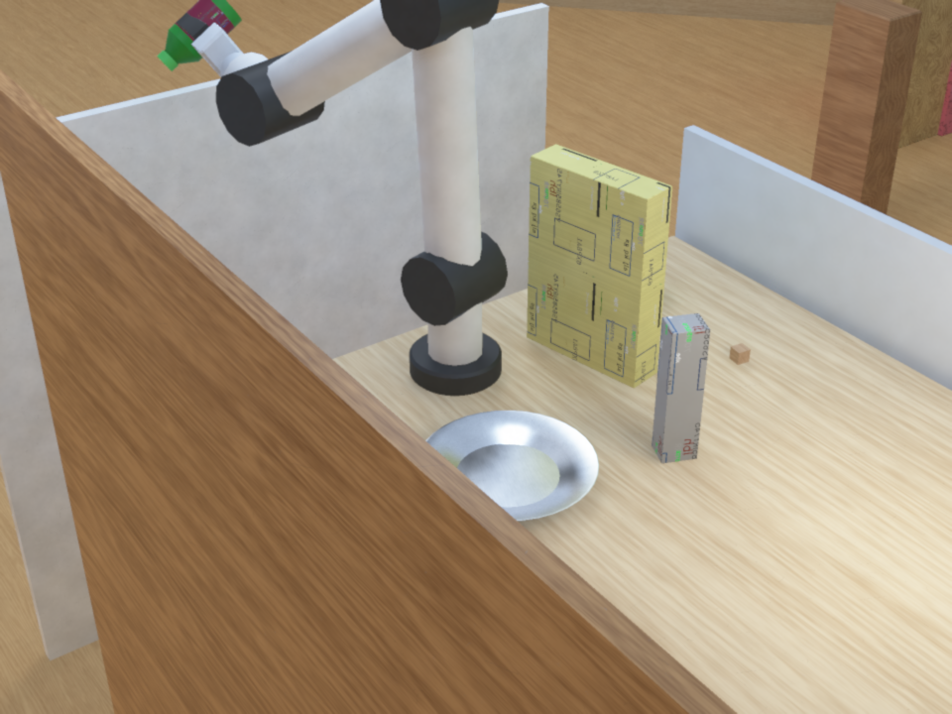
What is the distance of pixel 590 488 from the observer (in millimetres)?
1632

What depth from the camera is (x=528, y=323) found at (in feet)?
6.395

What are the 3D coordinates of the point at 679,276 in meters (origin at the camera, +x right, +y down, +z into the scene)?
(0.318, -0.126, 2.116)

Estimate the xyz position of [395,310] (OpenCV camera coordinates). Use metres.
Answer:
(-0.145, -0.083, 2.437)

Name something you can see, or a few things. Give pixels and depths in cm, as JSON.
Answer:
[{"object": "bottle", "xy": [183, 40], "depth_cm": 192.7}]

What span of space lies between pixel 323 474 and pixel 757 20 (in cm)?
448.9

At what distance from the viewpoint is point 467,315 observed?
70.94 inches

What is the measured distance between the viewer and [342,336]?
7.846 feet

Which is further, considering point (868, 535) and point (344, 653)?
point (868, 535)

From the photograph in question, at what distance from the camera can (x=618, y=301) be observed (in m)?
1.806

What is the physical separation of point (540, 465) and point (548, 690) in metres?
0.892

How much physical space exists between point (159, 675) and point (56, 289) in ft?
1.662

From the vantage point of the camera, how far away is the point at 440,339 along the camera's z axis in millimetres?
1823

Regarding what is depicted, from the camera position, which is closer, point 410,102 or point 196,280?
point 196,280

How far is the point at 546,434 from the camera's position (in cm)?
174.1

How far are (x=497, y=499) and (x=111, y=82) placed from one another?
340.0cm

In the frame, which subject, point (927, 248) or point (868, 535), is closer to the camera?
point (868, 535)

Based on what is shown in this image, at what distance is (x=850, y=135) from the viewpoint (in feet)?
11.529
